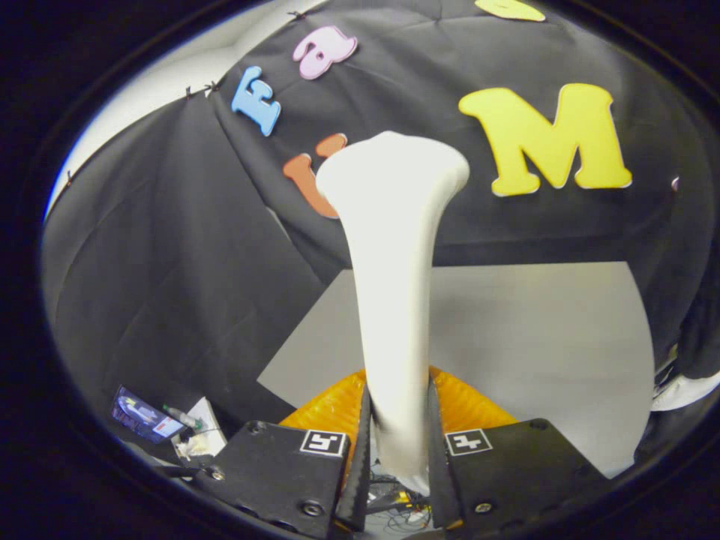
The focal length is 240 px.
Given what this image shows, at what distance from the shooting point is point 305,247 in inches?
35.04

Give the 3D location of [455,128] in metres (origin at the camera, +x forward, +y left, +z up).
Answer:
(0.389, -0.182, 0.342)

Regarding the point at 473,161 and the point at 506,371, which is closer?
the point at 506,371

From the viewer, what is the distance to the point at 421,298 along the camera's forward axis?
11.7cm

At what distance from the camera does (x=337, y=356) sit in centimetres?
29.7

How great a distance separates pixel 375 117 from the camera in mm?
441

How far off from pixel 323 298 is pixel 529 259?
53.8cm

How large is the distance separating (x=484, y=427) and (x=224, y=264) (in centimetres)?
84.9

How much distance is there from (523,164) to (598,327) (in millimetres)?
414

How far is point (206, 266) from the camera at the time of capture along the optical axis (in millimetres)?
691

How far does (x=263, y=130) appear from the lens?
0.58m

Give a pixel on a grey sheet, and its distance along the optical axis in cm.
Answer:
(538, 338), 18.3 cm

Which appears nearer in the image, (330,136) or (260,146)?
(330,136)

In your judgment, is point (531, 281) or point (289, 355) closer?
point (531, 281)

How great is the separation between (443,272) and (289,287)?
695mm

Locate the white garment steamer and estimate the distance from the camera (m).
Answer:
(395, 300), 0.117 m

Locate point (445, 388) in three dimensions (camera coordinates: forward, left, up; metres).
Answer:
(0.106, -0.042, -0.072)

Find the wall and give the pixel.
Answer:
(163, 270)

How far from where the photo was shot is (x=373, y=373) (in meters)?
0.12

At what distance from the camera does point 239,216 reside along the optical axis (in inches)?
29.33
